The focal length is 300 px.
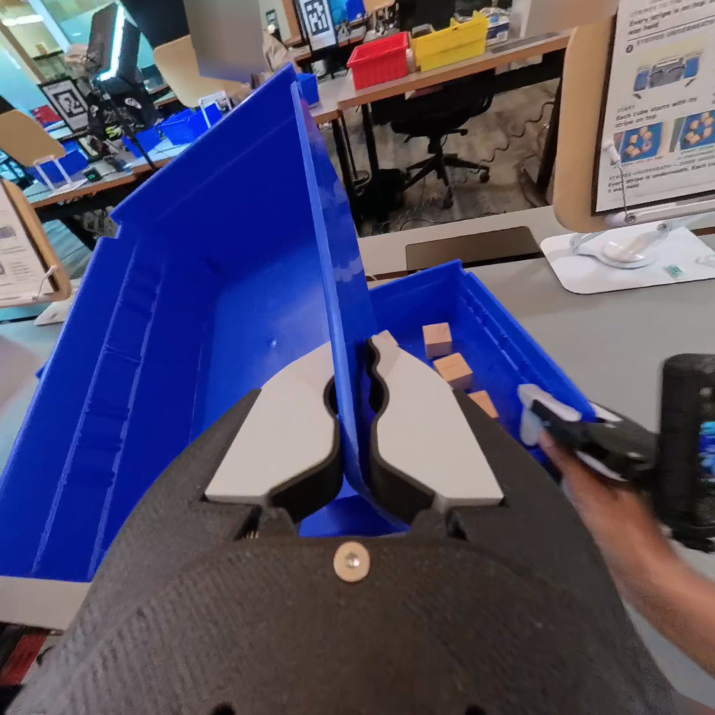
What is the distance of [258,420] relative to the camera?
8.2 cm

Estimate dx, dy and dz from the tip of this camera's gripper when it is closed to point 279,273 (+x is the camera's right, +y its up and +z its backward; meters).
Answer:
(-0.074, 0.072, -0.144)

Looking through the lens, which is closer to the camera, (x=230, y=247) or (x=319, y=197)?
(x=319, y=197)

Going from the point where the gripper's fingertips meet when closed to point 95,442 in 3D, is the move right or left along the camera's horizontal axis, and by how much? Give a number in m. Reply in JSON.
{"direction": "left", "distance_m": 0.172}

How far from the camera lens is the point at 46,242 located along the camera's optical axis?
60.8cm

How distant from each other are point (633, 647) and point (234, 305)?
0.319m

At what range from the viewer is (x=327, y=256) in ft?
0.407

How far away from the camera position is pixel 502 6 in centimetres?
160.6

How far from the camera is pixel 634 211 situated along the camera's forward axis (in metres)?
0.370

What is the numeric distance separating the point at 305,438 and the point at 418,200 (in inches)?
97.40

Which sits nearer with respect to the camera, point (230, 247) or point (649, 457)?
point (649, 457)

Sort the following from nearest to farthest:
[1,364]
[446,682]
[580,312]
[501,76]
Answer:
[446,682] < [580,312] < [1,364] < [501,76]

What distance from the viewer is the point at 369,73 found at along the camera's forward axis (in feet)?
4.561

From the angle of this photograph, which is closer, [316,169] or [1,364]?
[316,169]

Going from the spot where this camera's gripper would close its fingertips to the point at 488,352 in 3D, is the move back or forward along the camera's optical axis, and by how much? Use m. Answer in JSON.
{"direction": "forward", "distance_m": 0.279}

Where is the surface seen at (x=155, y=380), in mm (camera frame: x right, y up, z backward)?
(-167, -19, -247)

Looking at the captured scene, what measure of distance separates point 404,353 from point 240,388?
0.183 meters

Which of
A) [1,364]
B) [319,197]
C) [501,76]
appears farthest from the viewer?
[501,76]

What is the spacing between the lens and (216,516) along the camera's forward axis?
60mm

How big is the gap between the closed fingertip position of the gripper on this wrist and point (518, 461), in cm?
9.0

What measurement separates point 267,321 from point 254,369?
0.046m

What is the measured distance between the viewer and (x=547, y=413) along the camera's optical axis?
0.948 feet

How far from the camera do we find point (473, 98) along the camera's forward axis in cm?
142.1

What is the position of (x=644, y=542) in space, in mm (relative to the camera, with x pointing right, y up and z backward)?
(213, -137, -222)

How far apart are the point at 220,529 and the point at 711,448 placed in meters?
0.284

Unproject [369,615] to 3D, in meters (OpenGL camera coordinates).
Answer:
(0.002, -0.038, -0.044)

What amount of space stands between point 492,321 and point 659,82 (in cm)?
29.7
